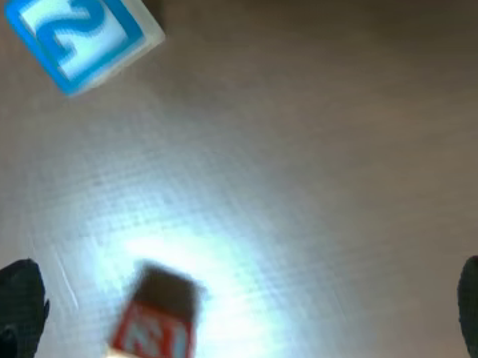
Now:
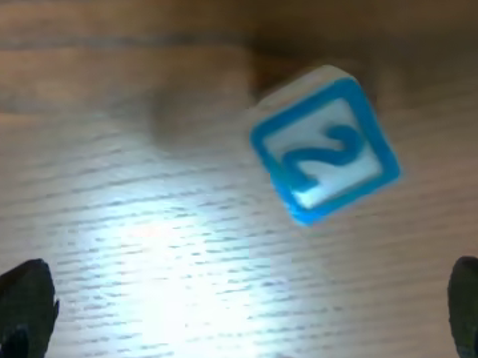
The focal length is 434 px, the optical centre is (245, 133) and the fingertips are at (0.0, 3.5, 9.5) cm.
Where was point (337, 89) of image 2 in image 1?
out of view
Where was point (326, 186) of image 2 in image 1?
[82, 56]
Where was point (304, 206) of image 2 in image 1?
[67, 79]
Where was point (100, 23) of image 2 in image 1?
out of view
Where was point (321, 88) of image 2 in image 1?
out of view
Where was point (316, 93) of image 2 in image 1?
out of view
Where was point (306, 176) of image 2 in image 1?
[64, 47]
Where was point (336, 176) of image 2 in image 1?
[89, 45]
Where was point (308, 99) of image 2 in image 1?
out of view
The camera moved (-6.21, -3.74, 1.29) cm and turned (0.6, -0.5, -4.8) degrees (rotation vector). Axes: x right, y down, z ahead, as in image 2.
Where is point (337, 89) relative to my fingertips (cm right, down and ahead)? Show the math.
In image 1: out of view, so can't triangulate
Depth by eye ≈ 10.2 cm
Right of the camera = (x - centre x) · depth / focal length = (337 - 245) · 10.2 / 434 = 2.2 cm
Down from the camera = (y - centre y) · depth / focal length = (89 - 133) · 10.2 / 434 = -1.0 cm
Offset = (right, down, depth) - fingertips = (2.2, -1.0, 10.2) - (0.0, 3.5, 9.5) = (2.2, -4.5, 0.7) cm
Is that point where the fingertips would close? no
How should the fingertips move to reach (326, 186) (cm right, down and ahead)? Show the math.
In image 1: (82, 56)
Lens distortion: small
Corrected for the turn = (82, 56) rotated by (-0.6, 0.5, 4.8) degrees = (93, 48)
Parallax in x = 93 - 326 = -233 px
Pixels from centre = 93 - 245 = -152 px
Depth = (focal length · move right - pixels from centre · move ahead) / parallax = (434 · (-6.21) - (-152) · 1.29) / (-233) = (-2695.14 - (-196.08)) / (-233) = -2499.06 / (-233) = 10.7 cm
Right of the camera = (x - centre x) · depth / focal length = (326 - 245) · 10.7 / 434 = 2.0 cm
Down from the camera = (y - centre y) · depth / focal length = (186 - 133) · 10.7 / 434 = 1.3 cm
Offset = (right, down, depth) - fingertips = (2.0, 1.3, 10.7) - (0.0, 3.5, 9.5) = (2.0, -2.2, 1.2) cm
Is that point where the fingertips would close? no
